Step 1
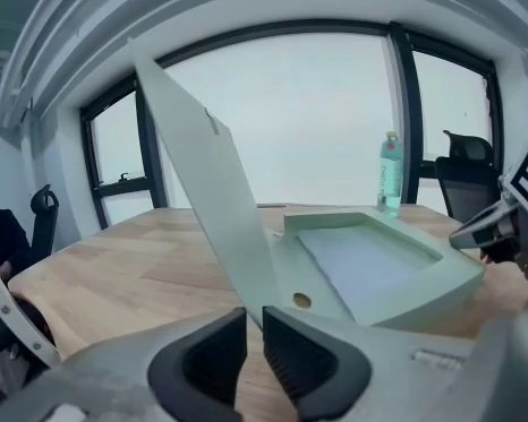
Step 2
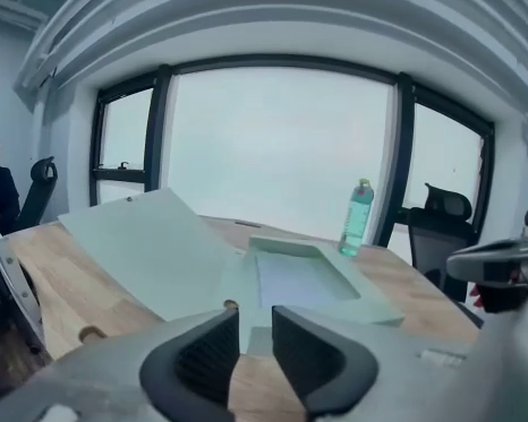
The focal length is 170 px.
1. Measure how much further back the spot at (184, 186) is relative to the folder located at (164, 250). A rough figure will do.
Around 0.96 metres.
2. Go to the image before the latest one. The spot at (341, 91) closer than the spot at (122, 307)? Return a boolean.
False
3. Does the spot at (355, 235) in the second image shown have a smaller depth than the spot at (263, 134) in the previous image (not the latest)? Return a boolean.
True
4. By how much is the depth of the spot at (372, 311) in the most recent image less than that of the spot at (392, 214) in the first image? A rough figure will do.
0.29 metres.
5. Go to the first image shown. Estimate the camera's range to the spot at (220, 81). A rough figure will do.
Around 0.92 metres.
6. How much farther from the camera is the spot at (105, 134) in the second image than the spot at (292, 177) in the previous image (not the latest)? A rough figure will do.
0.20 metres.
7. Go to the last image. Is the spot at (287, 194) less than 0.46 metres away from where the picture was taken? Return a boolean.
False
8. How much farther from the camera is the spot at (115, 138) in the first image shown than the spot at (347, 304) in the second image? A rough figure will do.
0.89 metres.
